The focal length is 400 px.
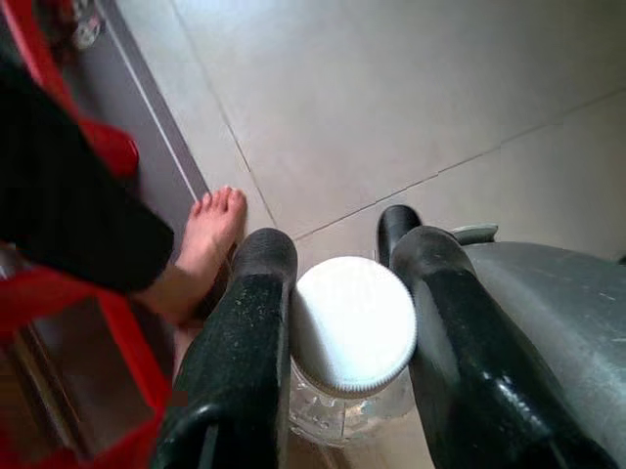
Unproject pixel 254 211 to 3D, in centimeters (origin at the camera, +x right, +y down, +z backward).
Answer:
(-10.3, -3.4, -68.2)

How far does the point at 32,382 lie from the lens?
76.1 centimetres

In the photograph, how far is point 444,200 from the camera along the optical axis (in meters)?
0.614

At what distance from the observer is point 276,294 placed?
0.230 ft

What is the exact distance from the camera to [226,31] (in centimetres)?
65.6

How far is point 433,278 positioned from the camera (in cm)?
7.5

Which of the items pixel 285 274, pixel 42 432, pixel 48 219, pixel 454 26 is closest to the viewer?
pixel 285 274

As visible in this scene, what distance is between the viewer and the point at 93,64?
70.6 centimetres

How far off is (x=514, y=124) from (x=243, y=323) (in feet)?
2.084

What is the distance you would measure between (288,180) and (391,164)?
170mm

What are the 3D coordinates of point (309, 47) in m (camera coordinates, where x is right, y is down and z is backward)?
(-0.009, -0.294, -0.633)

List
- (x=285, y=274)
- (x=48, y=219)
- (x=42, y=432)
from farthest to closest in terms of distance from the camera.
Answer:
(x=42, y=432), (x=48, y=219), (x=285, y=274)

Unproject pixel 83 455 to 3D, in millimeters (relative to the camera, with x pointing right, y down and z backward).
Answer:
(-461, 449, -786)

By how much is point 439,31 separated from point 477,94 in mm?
111

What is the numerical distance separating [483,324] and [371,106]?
1.979 ft

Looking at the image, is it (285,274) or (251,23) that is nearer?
(285,274)

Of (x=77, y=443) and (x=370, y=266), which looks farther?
(x=77, y=443)

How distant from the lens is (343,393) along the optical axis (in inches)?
2.98

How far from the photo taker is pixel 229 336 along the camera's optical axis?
0.197ft

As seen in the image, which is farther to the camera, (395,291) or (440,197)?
(440,197)

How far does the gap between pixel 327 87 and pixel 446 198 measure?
0.258 metres

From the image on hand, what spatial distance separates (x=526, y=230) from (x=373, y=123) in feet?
0.932

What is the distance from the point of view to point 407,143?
61.7 cm
